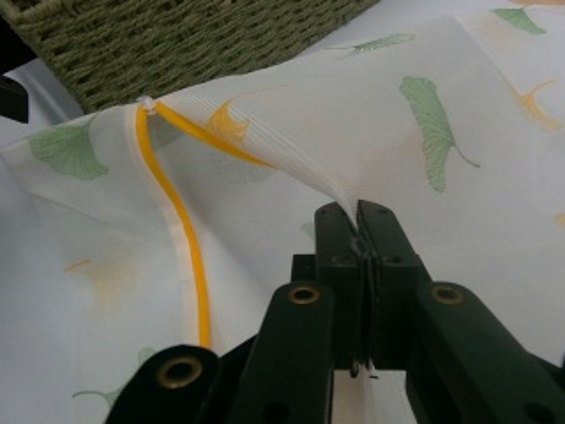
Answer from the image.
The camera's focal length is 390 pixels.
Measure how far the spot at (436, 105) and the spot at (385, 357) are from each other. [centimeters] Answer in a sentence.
The distance separating the spot at (436, 105) and the spot at (385, 357) is roughly 23.9 cm.

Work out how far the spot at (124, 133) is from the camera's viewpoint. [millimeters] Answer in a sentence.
The camera is separated from the spot at (124, 133) by 237 mm.

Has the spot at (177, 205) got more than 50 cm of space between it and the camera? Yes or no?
no

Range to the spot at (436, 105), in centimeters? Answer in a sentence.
From the viewpoint of this photo, the spot at (436, 105) is 27.0 cm away.

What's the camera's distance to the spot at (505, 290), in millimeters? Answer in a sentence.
The spot at (505, 290) sits 197 mm from the camera.

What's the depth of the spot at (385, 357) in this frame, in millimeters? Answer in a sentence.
The spot at (385, 357) lies at roughly 77 mm from the camera.

